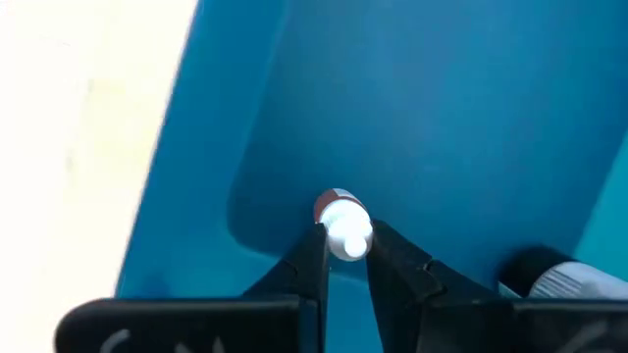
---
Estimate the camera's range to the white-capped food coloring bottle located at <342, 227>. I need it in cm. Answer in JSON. {"answer_cm": 9.4}
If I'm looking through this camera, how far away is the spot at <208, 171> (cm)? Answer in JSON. {"answer_cm": 12.9}
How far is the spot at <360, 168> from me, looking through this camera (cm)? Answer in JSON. {"answer_cm": 13.6}
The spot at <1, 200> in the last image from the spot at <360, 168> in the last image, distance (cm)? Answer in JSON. {"answer_cm": 14.5}
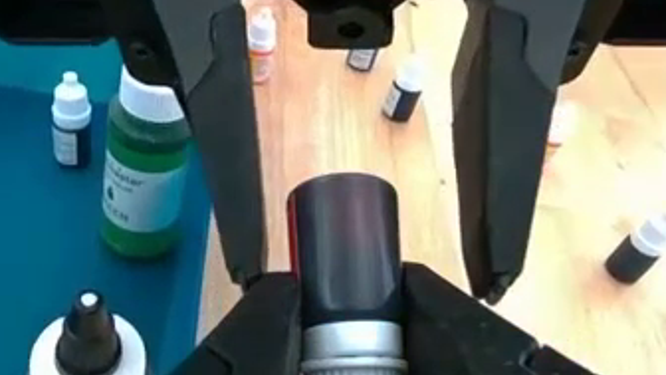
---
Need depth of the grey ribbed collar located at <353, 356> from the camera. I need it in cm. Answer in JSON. {"answer_cm": 8.8}
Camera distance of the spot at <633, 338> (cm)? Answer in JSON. {"answer_cm": 33.4}
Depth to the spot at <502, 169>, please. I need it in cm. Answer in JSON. {"answer_cm": 10.6}
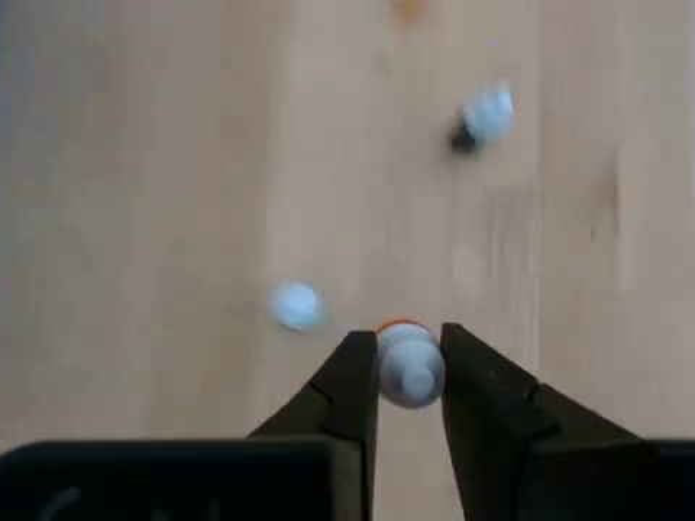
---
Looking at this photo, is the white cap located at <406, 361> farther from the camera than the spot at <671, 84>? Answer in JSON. {"answer": false}
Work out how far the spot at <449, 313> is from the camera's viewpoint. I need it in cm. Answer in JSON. {"answer_cm": 21.8}
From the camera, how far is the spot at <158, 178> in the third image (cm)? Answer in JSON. {"answer_cm": 21.4}
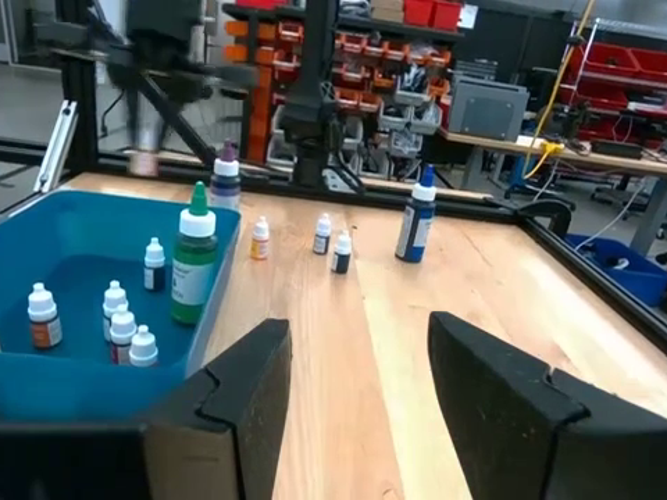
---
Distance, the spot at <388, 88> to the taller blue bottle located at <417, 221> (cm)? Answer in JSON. {"answer_cm": 184.5}
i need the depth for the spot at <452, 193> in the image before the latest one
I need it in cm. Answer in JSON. {"answer_cm": 22.6}
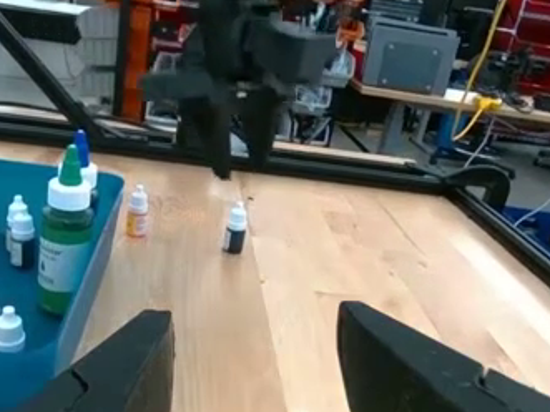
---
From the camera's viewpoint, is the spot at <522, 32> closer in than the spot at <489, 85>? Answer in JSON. {"answer": false}
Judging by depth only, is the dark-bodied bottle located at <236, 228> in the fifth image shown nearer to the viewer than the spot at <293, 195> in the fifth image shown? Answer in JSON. {"answer": true}
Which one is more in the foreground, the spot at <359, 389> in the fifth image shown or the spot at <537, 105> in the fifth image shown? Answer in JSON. {"answer": "spot at <359, 389> in the fifth image shown"}
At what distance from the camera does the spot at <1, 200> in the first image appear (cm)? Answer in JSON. {"answer_cm": 12.6}
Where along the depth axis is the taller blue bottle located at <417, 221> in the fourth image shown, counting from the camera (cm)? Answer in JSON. {"answer_cm": 53.8}
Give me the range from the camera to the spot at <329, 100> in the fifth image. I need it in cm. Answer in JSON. {"answer_cm": 237.6}
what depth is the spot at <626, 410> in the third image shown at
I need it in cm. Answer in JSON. {"answer_cm": 22.0}
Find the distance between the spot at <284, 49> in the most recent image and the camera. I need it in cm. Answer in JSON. {"answer_cm": 42.2}
